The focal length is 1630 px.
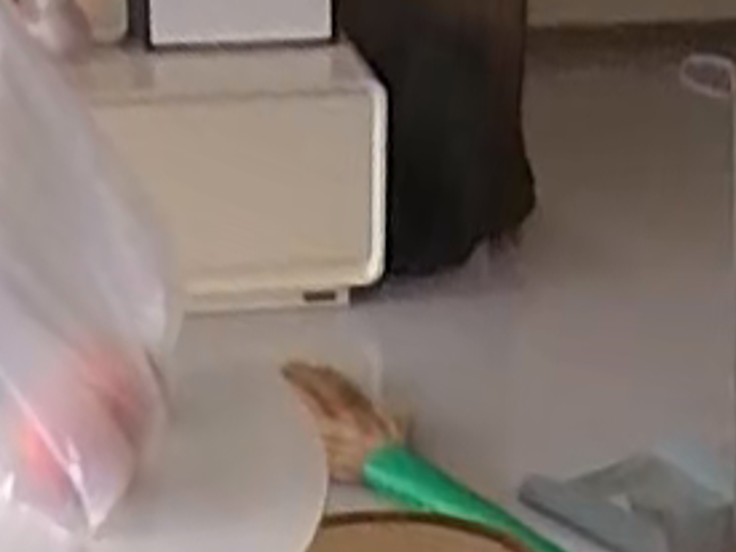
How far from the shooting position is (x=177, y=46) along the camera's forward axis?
2622 millimetres

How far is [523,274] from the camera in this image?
2.47 m

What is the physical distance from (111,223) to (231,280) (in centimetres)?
138.9

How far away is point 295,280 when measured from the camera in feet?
7.91

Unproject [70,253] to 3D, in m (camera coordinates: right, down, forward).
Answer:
(-0.210, -0.016, 1.143)

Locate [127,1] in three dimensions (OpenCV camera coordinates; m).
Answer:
(-0.344, -0.390, 2.327)

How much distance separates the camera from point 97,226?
1137 mm

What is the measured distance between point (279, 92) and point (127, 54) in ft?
0.87

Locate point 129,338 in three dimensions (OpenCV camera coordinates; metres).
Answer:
(-0.169, 0.044, 1.145)

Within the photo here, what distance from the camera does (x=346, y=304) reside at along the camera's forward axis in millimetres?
2430

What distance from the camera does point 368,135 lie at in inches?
92.40

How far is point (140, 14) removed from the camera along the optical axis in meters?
2.34

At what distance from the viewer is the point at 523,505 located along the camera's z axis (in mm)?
1953

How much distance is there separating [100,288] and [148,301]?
1.42 inches

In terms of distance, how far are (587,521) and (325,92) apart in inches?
32.27

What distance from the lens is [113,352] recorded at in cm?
110.7

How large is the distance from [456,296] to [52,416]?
4.355 ft
